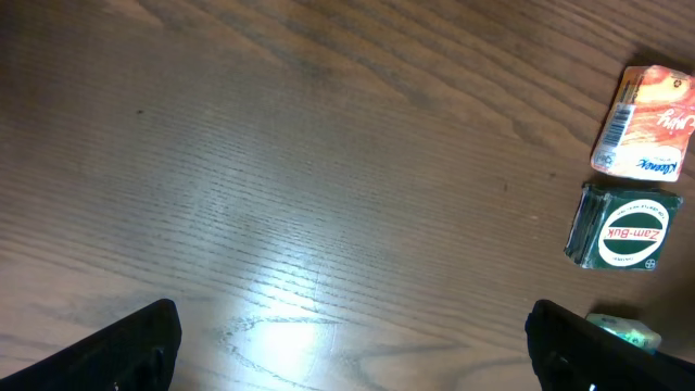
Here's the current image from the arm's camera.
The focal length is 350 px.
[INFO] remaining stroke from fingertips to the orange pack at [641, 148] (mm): 160
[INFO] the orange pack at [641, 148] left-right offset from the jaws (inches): right 8
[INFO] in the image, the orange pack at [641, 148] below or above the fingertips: above
